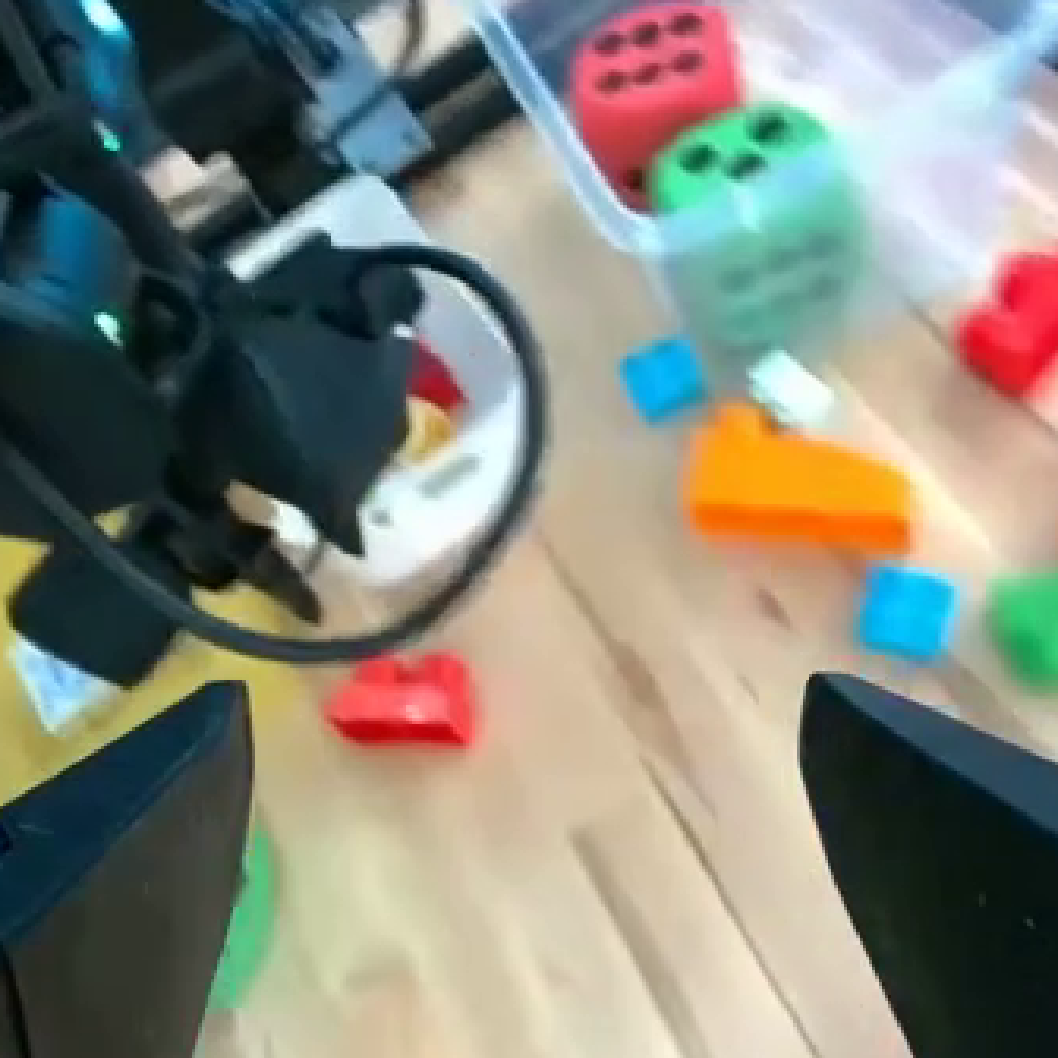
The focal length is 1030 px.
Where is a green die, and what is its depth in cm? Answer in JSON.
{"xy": [766, 281], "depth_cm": 42.6}
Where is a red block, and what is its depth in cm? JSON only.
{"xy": [1018, 329], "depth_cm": 43.5}
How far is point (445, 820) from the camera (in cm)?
47.1
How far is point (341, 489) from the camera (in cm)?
31.0
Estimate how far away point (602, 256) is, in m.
0.58
